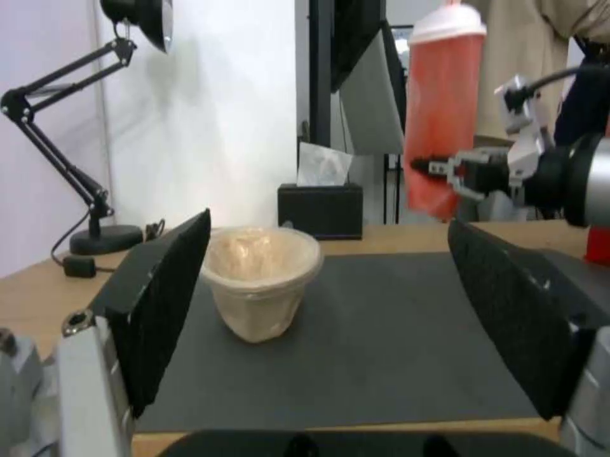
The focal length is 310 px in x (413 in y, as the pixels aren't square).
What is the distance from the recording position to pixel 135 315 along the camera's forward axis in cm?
7.8

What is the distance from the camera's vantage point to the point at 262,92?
2.738 feet

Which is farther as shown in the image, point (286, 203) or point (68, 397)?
point (286, 203)

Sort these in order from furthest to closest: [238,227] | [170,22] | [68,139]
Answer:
[68,139] > [170,22] > [238,227]

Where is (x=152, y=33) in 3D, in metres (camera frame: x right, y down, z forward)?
(-0.322, -0.317, 0.655)

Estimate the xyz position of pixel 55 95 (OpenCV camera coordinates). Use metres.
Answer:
(-0.526, -0.216, 0.651)

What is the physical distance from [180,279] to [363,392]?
0.217 meters

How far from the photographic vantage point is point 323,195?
0.709 m

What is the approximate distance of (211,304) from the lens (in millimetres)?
422

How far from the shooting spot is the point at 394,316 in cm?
39.0

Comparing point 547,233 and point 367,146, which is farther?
point 367,146

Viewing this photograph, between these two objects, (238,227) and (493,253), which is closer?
(493,253)

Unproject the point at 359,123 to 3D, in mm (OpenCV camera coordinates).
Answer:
(367, -520, 1993)

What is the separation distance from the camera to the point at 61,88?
0.653 meters

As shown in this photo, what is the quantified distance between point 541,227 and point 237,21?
89.1cm

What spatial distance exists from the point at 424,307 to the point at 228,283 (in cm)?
26.3

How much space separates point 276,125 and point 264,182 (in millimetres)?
121

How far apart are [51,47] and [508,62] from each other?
139.5 cm

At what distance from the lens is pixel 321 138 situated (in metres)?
0.985

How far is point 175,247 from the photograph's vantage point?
9.9 cm

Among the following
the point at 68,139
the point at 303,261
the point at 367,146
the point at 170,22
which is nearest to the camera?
the point at 303,261

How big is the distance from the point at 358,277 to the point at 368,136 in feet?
5.169

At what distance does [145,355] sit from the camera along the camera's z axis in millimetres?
84
